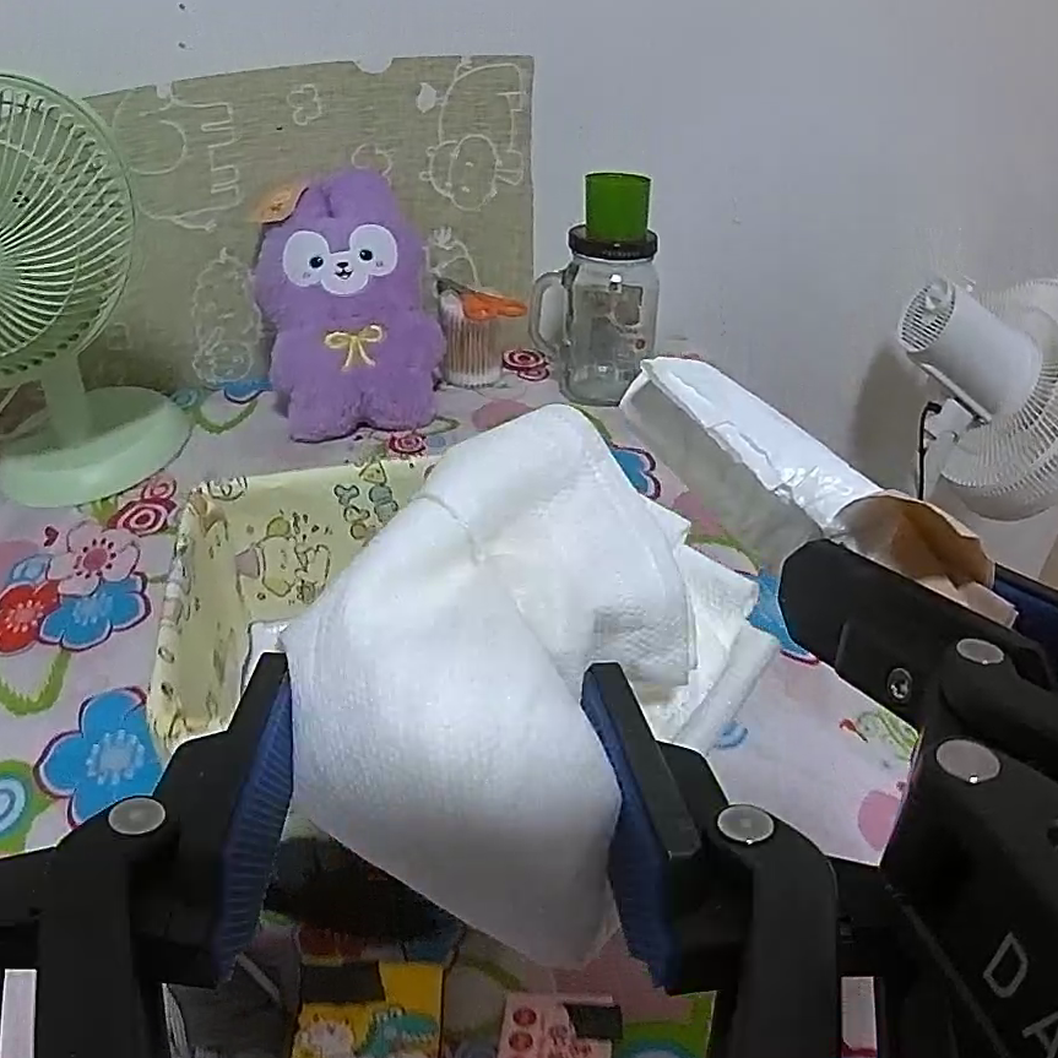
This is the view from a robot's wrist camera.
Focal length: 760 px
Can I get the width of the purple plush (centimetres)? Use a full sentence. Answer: To fit around the purple plush, the fingers should spread 12.5 centimeters.
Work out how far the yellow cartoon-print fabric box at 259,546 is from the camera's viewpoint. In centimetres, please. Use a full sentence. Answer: The photo places the yellow cartoon-print fabric box at 259,546 at a depth of 37.5 centimeters.
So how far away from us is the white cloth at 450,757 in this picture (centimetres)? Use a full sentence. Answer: The distance from the camera to the white cloth at 450,757 is 9.7 centimeters.
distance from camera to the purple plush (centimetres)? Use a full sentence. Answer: The purple plush lies at roughly 57.6 centimeters from the camera.
